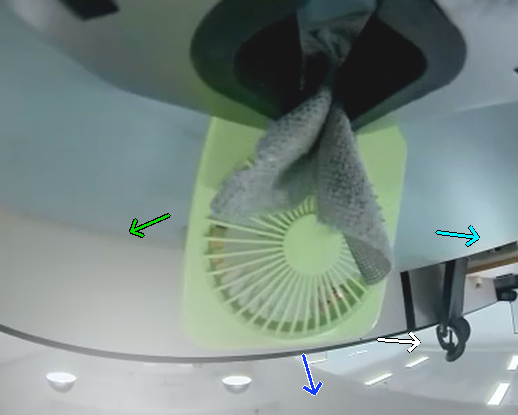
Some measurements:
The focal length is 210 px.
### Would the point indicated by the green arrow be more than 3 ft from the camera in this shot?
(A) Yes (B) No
(B) No

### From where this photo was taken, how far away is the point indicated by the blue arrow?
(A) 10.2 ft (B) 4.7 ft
(A) 10.2 ft

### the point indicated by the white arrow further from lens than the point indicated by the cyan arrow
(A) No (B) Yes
(B) Yes

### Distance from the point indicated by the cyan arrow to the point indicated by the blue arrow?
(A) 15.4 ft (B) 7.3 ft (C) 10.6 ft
(A) 15.4 ft

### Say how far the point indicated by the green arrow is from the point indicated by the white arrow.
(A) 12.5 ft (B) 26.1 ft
(B) 26.1 ft

